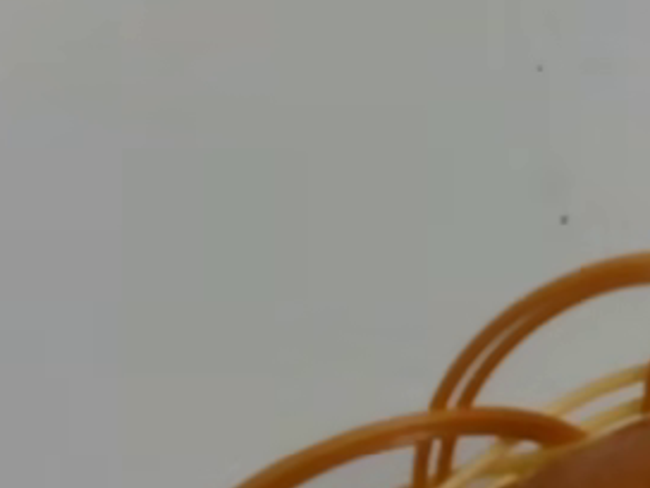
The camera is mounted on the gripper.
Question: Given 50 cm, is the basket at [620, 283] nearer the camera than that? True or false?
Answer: true

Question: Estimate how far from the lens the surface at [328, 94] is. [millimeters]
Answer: It's about 257 mm away.

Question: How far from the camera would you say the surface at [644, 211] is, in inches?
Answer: I'd say 9.3 in.

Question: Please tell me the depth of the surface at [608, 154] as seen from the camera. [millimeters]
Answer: 244 mm.

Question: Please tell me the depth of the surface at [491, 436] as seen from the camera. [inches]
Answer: The surface at [491, 436] sits about 8.5 in away.

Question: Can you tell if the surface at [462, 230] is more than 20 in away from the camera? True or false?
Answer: false

